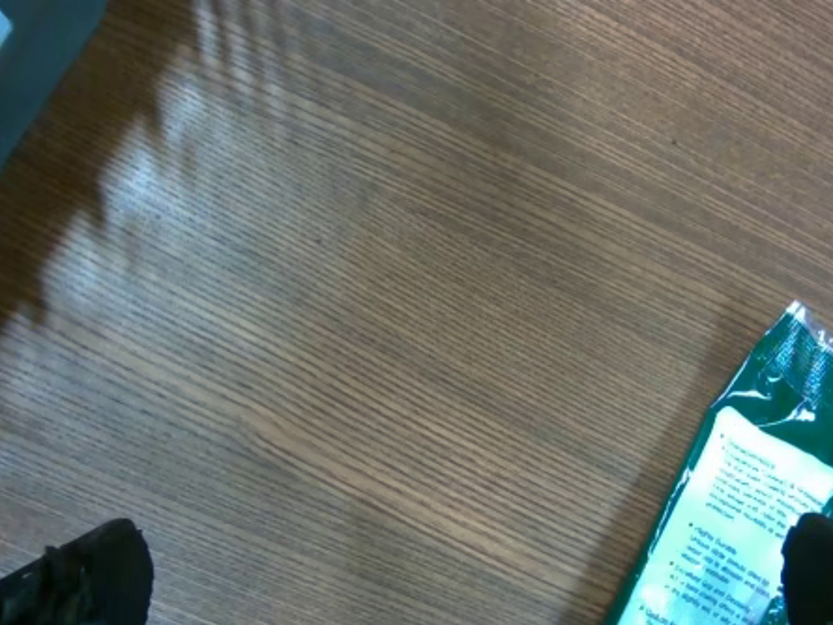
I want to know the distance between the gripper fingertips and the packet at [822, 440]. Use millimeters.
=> 189
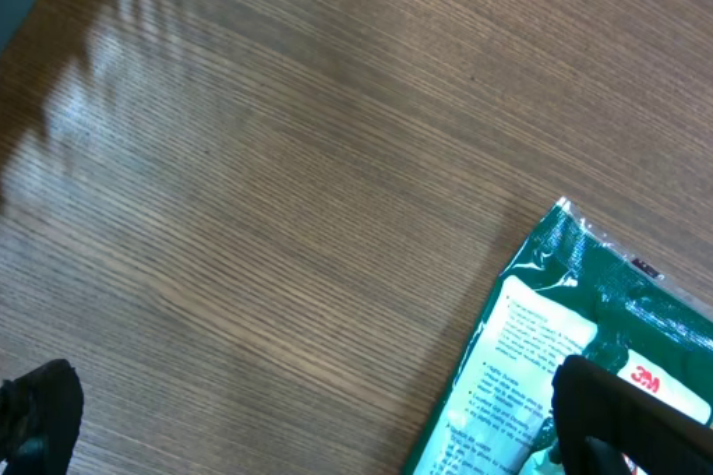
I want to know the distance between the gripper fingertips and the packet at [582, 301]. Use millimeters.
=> 189
